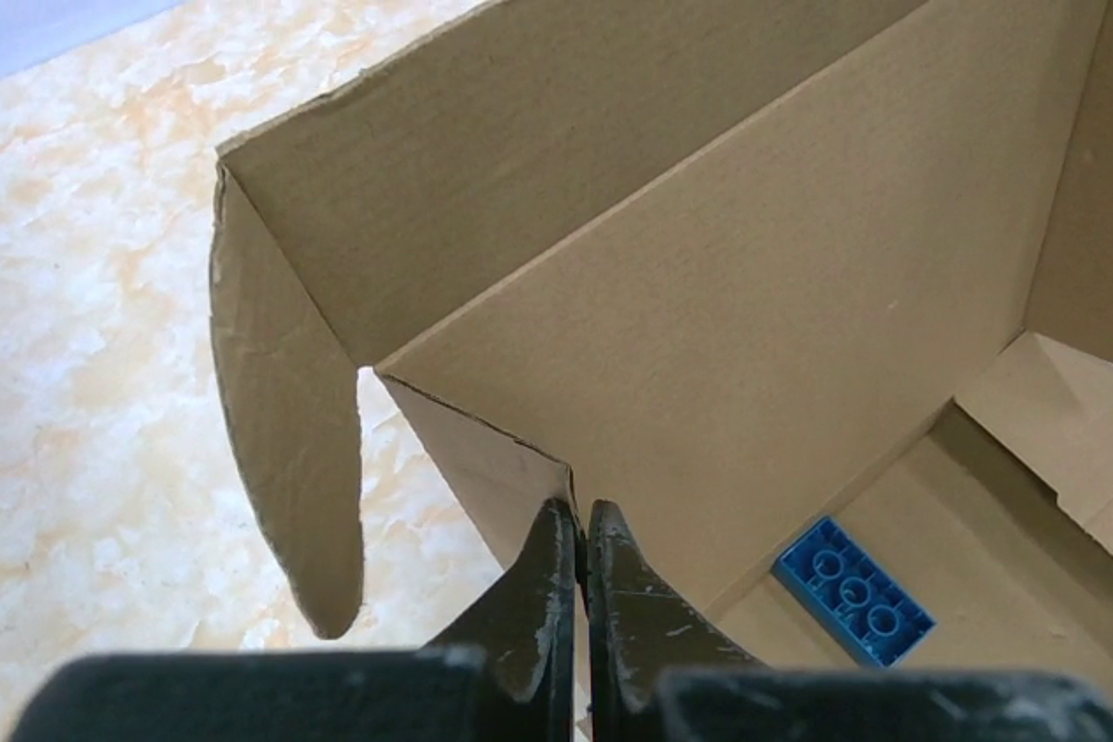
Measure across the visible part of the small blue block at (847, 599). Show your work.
True size ≈ 3.6 cm
Endpoints: (823, 624), (880, 567)
Apparent size = √((880 − 823)² + (624 − 567)²) = 81 px
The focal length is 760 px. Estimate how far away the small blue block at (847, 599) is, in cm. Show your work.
Distance = focal length × true size / apparent size = 760 × 3.6 / 81 = 33.8 cm
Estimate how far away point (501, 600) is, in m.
0.095
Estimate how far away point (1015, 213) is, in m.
0.265
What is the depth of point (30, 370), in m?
0.425
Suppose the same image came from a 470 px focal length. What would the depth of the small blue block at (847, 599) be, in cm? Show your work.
Distance = focal length × true size / apparent size = 470 × 3.6 / 81 = 20.9 cm
